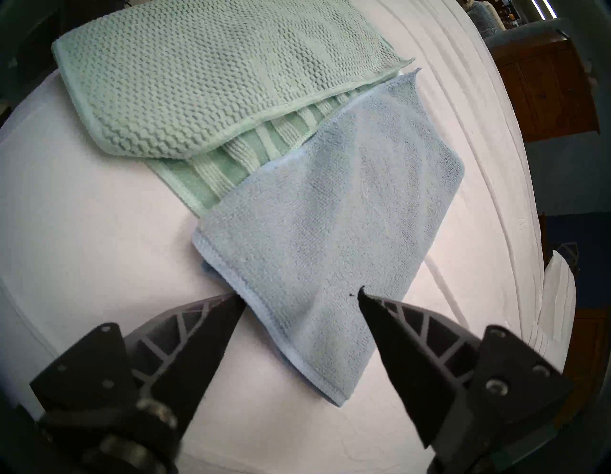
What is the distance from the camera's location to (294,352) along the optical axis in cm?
12.3

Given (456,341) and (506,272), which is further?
(506,272)

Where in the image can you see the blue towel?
[334, 211]

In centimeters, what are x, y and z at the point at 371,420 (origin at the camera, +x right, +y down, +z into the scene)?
(5.5, 14.9, 16.3)

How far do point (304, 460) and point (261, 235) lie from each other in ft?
0.50

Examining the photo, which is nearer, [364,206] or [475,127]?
[364,206]

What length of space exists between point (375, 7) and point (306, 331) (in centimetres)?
35.8

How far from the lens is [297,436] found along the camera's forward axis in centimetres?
12.9

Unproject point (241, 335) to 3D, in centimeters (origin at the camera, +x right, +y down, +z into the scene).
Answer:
(-3.2, 5.4, 11.8)

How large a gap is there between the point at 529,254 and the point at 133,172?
86.2 cm

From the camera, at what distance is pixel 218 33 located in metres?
0.13

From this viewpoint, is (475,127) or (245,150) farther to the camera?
(475,127)

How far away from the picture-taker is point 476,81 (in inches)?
14.33

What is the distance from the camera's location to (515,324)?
44.5 centimetres

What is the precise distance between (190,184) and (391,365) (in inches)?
4.78

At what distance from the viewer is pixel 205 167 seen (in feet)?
0.38

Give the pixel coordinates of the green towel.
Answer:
[205,76]

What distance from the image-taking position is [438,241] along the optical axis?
23.1 cm

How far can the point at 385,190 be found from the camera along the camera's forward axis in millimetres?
179
